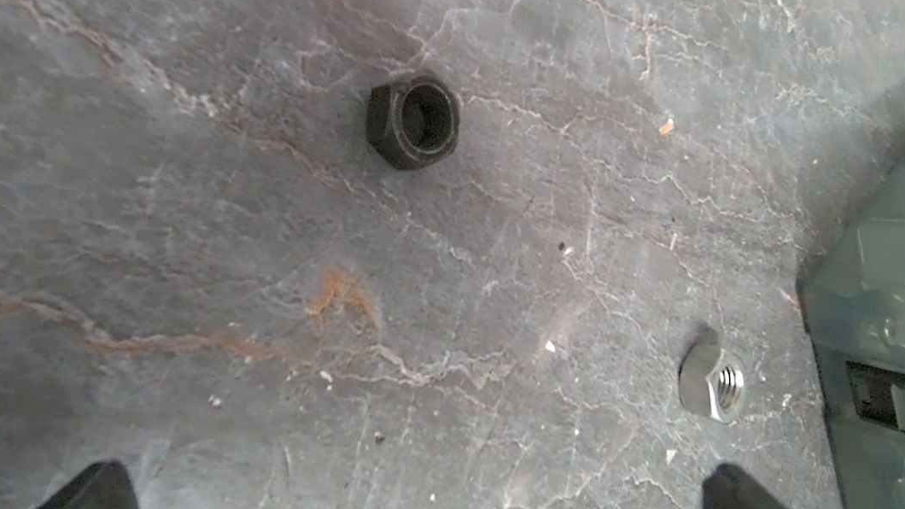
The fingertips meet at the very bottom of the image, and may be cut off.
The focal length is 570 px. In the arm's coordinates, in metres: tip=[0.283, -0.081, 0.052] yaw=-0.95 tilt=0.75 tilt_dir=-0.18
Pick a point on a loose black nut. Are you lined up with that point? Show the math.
Loose black nut: pixel (412, 122)
Going straight down, the gripper lands at: (295, 416)
Error right in the picture ≈ 0.027 m
Error up in the picture ≈ 0.064 m
Picture right, in the arm's axes = (cos(yaw), sin(yaw)) = (cos(-0.95), sin(-0.95)) = (0.582, -0.813)
Picture up, in the arm's axes = (-sin(yaw), cos(yaw)) = (0.813, 0.582)
Move = error right * picture right + error up * picture up = 0.027 * (0.582, -0.813) + 0.064 * (0.813, 0.582) = (0.068, 0.015) m
New position = tip + move = (0.283, -0.081) + (0.068, 0.015) = (0.351, -0.066) m
Length of the move = sqrt(0.068^2 + 0.015^2) = 0.070 m
Lined up (within 0.02 m)? 0.070 >= 0.02, so no
